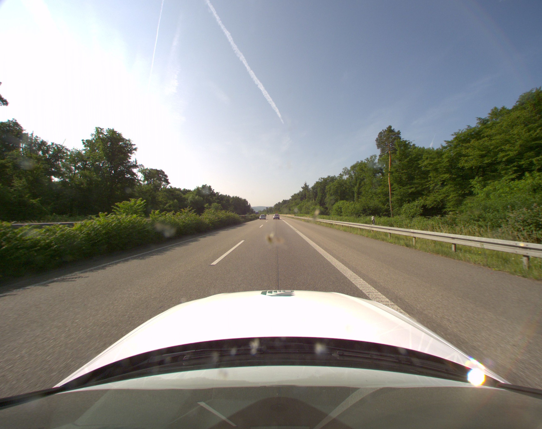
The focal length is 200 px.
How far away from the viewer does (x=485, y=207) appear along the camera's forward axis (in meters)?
10.0

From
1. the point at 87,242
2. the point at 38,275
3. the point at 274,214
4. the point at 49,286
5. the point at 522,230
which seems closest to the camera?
the point at 49,286

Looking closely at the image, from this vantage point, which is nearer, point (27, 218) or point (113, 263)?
point (113, 263)

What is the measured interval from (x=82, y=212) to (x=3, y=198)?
49.6 ft

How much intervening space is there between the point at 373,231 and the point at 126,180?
172 ft

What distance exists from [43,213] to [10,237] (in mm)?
35751

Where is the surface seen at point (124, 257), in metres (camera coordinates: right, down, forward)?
(-5.79, 1.67, 7.78)

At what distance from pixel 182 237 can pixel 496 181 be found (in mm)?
34370

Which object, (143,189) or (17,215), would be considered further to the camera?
(143,189)

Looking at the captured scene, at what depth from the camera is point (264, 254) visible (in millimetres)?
7739

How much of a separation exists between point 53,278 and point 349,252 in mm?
9045

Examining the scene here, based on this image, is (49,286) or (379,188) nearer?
(49,286)

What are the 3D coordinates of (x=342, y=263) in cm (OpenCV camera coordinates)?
(210, 152, 627)

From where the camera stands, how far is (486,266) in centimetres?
554

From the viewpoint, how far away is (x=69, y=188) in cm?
3921

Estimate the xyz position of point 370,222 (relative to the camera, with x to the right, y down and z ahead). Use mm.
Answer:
(7480, 699, 15939)

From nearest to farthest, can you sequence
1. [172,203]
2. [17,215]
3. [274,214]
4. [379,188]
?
[17,215], [379,188], [274,214], [172,203]

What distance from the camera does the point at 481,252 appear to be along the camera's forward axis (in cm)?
643

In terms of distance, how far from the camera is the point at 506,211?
8.98m

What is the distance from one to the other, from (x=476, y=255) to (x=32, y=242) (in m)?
12.7

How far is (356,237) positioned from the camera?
40.6ft

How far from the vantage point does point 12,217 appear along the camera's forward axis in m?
25.5

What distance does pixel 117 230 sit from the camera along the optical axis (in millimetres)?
8145
